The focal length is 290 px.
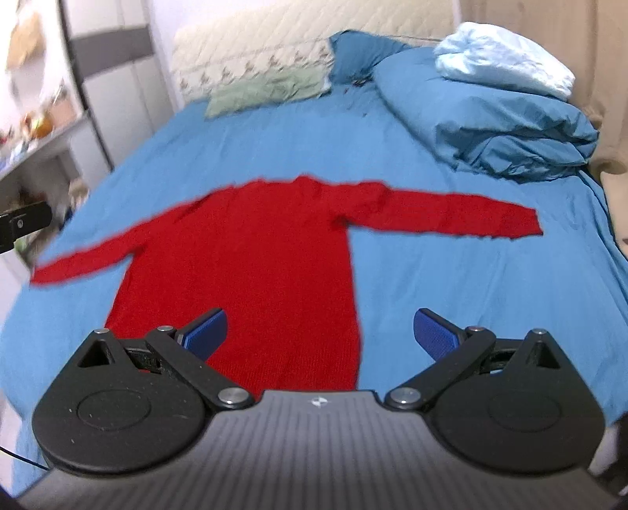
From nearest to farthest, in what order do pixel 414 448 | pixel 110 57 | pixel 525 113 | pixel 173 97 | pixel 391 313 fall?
pixel 414 448 < pixel 391 313 < pixel 525 113 < pixel 110 57 < pixel 173 97

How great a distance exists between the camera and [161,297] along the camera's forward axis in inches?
17.17

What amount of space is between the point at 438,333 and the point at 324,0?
6.121 feet

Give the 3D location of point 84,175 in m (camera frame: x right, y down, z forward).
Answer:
(-1.120, -0.379, 1.042)

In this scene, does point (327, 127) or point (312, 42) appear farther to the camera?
point (312, 42)

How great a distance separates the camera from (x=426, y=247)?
462mm

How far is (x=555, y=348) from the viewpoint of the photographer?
0.220 feet

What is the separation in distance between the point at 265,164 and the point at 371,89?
0.972 metres

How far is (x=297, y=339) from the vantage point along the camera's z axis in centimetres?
35.6

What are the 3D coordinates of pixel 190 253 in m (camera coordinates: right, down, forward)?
(-0.240, -0.001, 0.516)

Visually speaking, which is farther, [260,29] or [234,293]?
[260,29]

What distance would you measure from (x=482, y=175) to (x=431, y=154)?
0.495 feet

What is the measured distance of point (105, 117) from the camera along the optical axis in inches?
44.95

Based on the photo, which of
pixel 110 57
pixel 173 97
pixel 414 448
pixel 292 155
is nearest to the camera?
pixel 414 448

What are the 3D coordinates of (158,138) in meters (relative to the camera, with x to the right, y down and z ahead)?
(-0.794, -0.576, 1.226)

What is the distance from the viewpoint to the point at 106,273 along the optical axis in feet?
1.656

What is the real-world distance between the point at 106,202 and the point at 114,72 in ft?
3.319

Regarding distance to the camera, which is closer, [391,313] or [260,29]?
[391,313]

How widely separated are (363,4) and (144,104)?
1.469 m

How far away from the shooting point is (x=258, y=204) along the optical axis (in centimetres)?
62.0

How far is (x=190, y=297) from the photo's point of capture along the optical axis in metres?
0.430

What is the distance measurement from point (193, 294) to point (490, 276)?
46.2 centimetres

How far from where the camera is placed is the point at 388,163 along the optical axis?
2.297 feet
